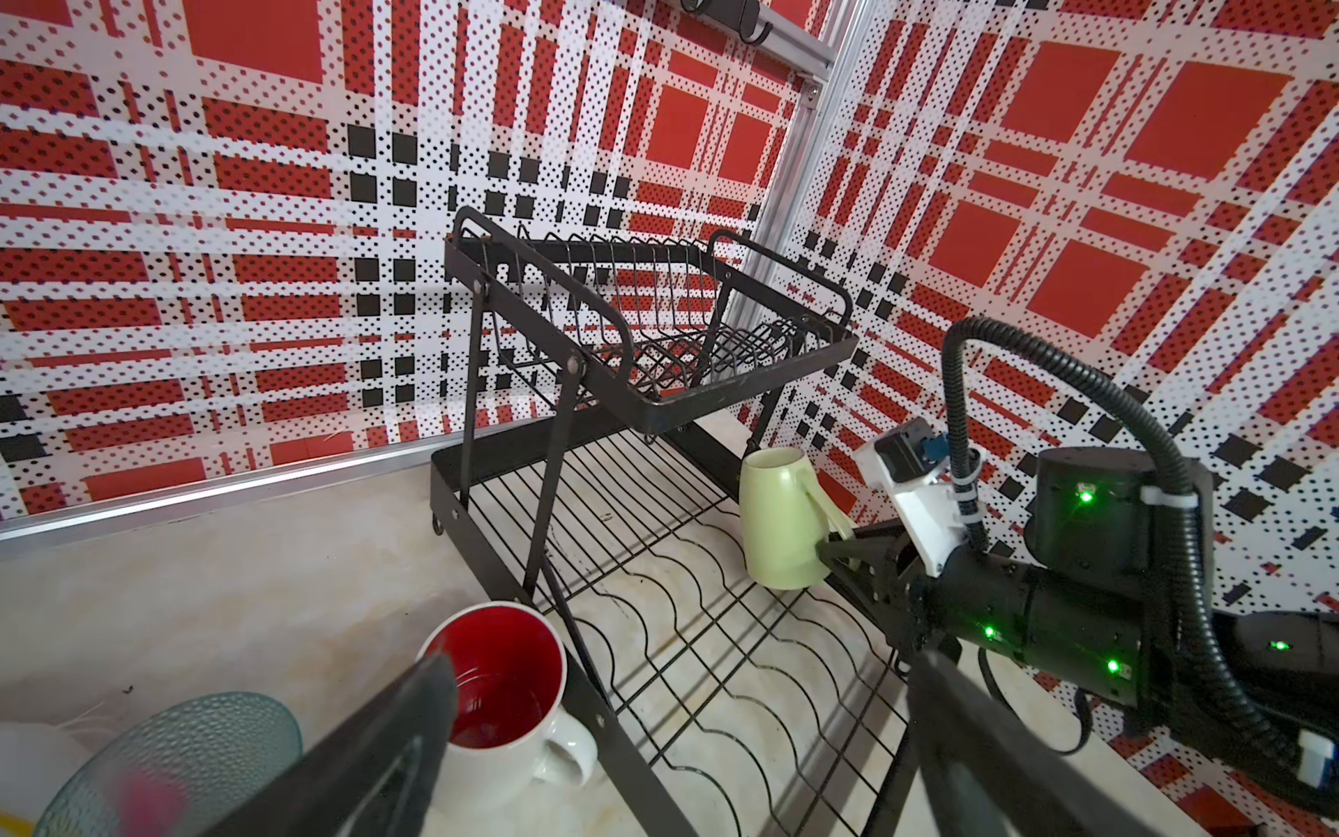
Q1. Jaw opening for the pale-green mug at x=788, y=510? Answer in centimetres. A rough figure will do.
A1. 9

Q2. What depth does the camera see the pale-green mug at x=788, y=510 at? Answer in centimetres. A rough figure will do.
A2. 41

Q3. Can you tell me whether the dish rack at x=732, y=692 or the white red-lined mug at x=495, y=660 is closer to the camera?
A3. white red-lined mug

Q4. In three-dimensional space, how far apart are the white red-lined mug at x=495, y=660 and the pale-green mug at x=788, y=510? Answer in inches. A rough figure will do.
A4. 10

